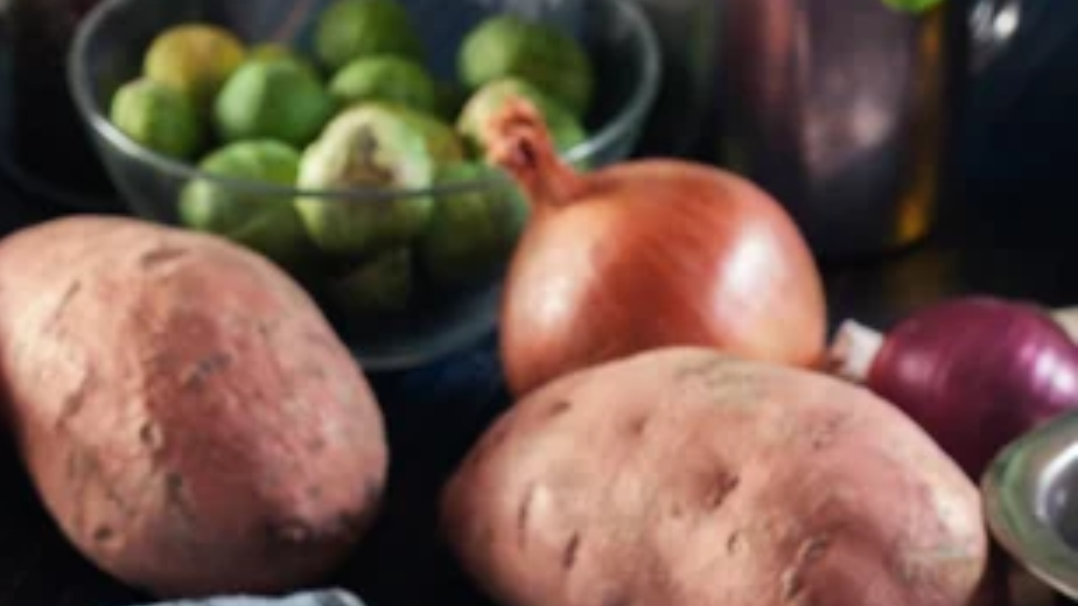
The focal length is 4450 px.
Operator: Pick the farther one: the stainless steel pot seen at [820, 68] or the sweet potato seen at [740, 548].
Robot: The stainless steel pot
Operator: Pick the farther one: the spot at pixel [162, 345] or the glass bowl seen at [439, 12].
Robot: The glass bowl seen at [439, 12]
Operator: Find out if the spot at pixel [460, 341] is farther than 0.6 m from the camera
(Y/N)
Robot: Y
